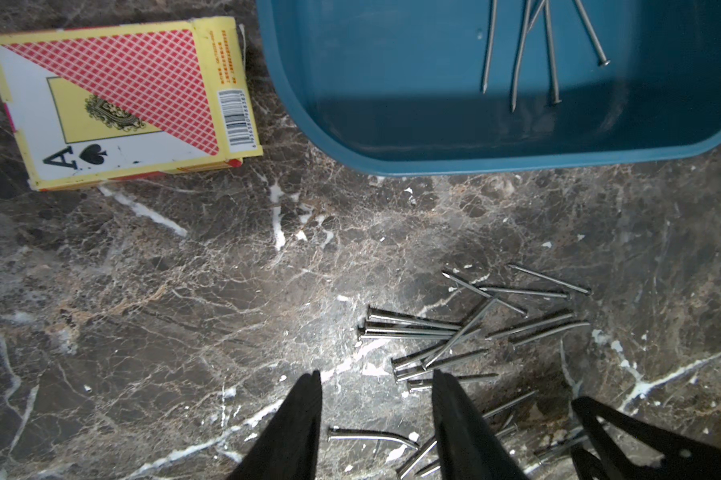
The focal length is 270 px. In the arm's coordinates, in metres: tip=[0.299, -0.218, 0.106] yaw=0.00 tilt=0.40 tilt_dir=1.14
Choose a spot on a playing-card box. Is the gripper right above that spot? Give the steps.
Playing-card box: pixel (126, 101)
Spot straight below the gripper: (355, 297)
Offset right in the picture ≈ -0.113 m
Offset up in the picture ≈ 0.108 m
Picture right, in the arm's axes = (cos(yaw), sin(yaw)) = (cos(0.00), sin(0.00)) = (1.000, 0.000)
Picture up, in the arm's axes = (-sin(yaw), cos(yaw)) = (0.000, 1.000)
Move = offset right * picture right + offset up * picture up = -0.113 * (1.000, 0.000) + 0.108 * (0.000, 1.000) = (-0.113, 0.108) m
Goal = tip + move = (0.299, -0.218) + (-0.113, 0.108) = (0.186, -0.110) m
Distance to move = sqrt((-0.113)^2 + 0.108^2) = 0.156 m
Lined up (within 0.02 m)? 0.156 >= 0.02, so no
